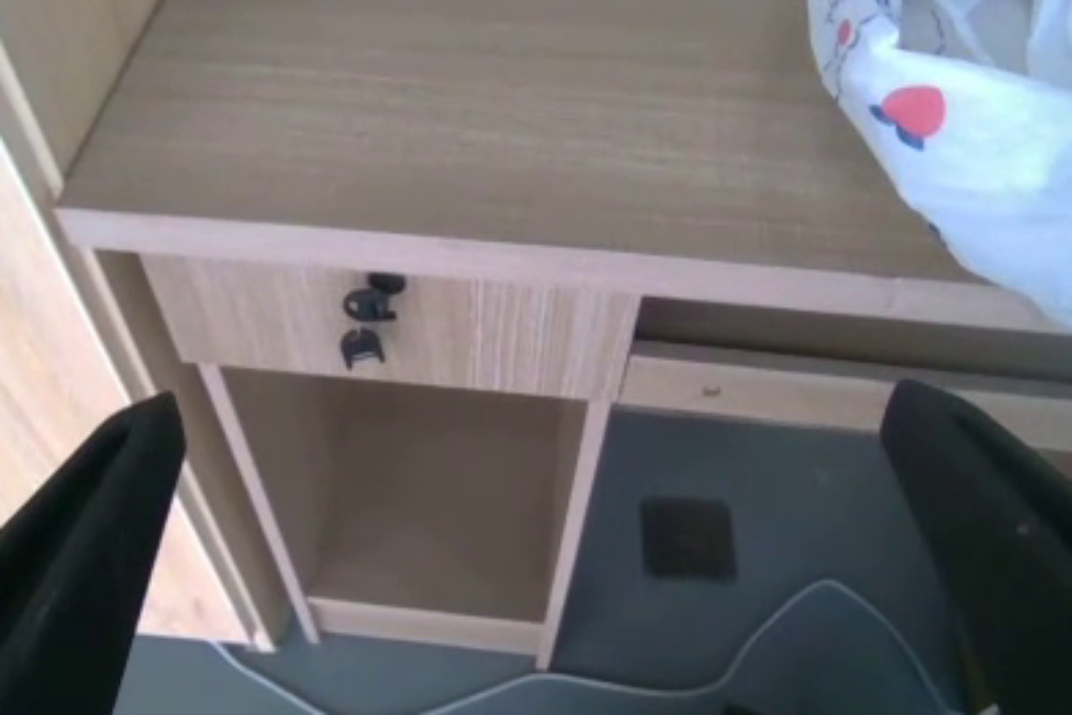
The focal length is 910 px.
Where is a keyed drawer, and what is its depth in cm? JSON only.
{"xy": [479, 334], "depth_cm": 54.4}
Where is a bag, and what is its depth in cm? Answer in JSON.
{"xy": [1054, 111], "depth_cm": 38.8}
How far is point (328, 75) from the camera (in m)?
0.536
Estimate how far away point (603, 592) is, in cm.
109.9
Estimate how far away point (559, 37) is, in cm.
55.8
